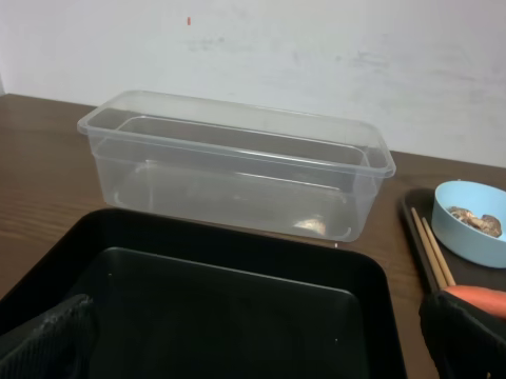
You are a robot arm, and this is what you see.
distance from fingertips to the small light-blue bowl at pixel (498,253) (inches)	13.6
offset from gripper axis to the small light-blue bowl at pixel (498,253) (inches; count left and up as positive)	(-9.4, -5.4)
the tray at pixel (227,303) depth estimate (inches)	11.4
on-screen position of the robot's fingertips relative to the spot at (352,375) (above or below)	above
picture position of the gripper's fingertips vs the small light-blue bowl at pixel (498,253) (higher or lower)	lower
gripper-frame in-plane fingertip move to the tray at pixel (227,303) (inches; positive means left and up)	(+1.1, -5.6)
